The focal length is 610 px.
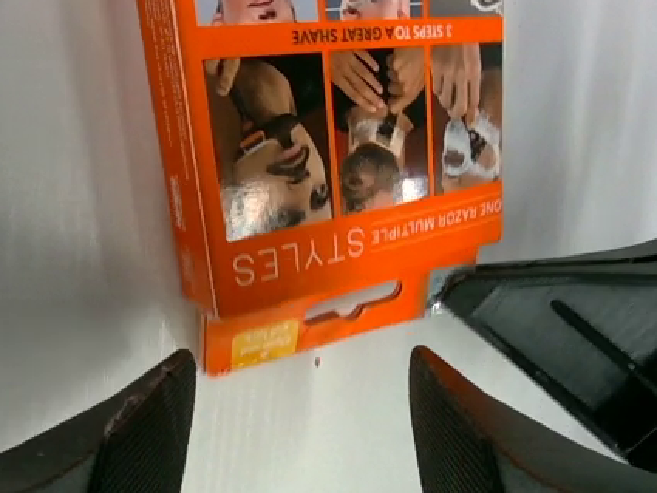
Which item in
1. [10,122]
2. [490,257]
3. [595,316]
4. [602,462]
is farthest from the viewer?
[490,257]

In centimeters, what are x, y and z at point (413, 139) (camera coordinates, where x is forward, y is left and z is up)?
(17.0, -2.3, 2.9)

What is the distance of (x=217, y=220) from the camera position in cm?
14.0

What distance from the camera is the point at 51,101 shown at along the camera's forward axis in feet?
0.442

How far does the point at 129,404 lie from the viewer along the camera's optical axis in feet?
0.336

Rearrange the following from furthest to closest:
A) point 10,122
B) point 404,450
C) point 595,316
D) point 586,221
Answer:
1. point 586,221
2. point 404,450
3. point 595,316
4. point 10,122

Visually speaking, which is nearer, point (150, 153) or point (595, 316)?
point (150, 153)

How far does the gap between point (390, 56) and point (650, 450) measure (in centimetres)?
14.8

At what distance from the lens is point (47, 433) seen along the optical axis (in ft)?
0.293

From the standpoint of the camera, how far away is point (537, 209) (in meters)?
0.292

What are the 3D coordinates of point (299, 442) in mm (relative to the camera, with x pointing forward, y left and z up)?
(203, 10, -67)

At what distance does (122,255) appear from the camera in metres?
0.151

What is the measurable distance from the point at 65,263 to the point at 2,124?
34mm

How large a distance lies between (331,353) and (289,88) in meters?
0.097

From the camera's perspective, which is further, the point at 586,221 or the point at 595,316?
the point at 586,221

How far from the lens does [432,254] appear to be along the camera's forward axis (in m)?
0.184

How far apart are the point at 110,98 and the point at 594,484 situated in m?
0.128

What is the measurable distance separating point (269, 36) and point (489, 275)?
10.7cm

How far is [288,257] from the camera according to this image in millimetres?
154

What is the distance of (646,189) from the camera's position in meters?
0.385

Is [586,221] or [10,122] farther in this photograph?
[586,221]

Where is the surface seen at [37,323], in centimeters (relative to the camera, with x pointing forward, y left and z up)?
(13.8, 6.8, -1.8)

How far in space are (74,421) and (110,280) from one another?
0.195 feet
